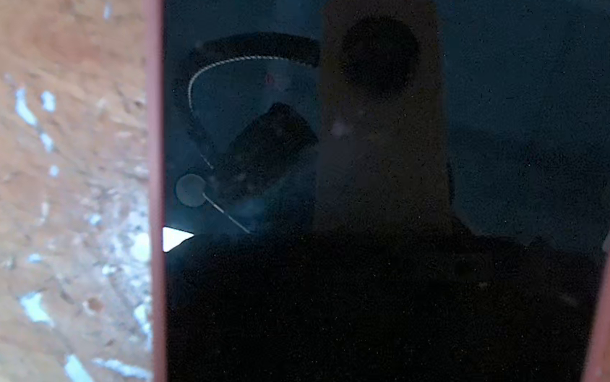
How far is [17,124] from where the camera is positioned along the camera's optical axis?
0.304 ft

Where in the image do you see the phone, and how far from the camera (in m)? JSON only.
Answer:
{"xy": [399, 210], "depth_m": 0.082}

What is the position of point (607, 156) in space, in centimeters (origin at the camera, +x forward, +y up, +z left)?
(7.7, 0.6, -5.2)

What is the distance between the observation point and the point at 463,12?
0.246 ft

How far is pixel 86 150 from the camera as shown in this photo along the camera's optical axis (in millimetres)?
92

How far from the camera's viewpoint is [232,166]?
0.09 meters

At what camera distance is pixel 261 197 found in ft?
0.28

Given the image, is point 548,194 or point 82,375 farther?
point 82,375

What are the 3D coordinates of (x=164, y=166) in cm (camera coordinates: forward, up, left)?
(8.9, 0.4, 2.4)

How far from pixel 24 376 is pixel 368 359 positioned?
0.07 metres

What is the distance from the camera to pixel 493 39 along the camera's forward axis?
2.96 inches

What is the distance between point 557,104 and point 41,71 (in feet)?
0.29

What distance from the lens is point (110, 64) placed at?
88mm

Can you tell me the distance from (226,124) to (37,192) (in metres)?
0.04

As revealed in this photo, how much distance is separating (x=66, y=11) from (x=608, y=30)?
90 mm

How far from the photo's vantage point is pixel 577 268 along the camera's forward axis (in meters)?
0.08
